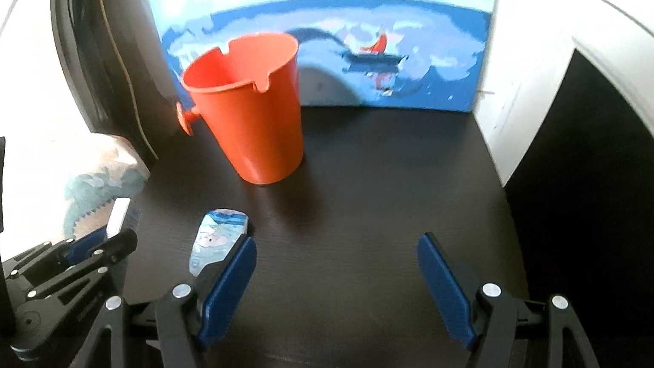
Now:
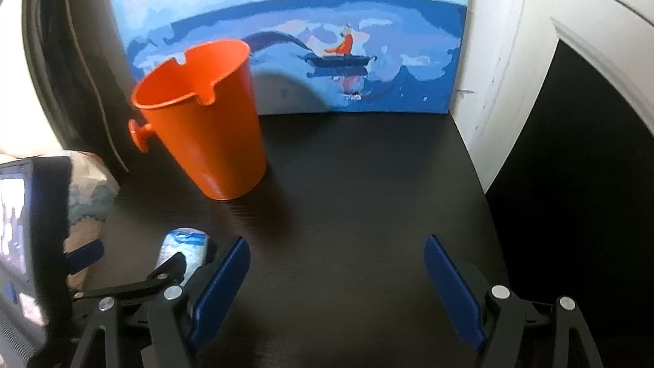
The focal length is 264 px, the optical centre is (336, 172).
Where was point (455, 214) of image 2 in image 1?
[477, 204]
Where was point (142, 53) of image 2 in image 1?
[178, 41]
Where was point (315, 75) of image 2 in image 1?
[350, 70]
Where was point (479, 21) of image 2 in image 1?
[501, 27]
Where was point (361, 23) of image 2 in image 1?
[396, 25]
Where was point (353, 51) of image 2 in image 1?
[386, 50]
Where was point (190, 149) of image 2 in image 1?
[238, 133]
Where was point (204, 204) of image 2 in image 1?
[240, 188]
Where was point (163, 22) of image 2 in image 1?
[202, 13]
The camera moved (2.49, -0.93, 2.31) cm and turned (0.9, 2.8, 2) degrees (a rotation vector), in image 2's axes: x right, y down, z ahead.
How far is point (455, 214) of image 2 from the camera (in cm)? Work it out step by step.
Match in image 1: (477, 204)
Lens distortion: too large to triangulate
Estimated depth: about 26.2 cm
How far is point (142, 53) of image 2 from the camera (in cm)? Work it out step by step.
Match in image 1: (178, 41)
Lens distortion: too large to triangulate
Estimated depth: about 28.5 cm
